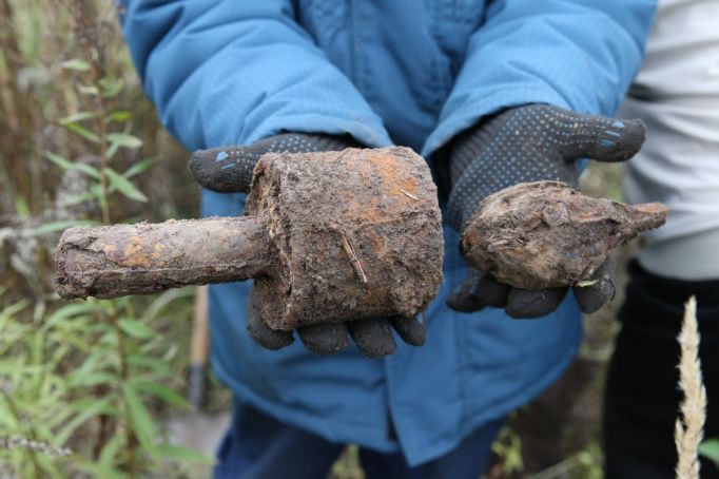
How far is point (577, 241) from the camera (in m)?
0.527
